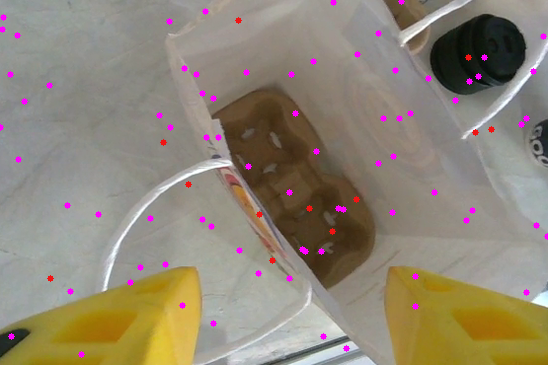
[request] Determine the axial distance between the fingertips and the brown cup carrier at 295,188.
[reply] approximately 27.9cm
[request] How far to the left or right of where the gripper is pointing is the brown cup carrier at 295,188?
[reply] 0.6cm right
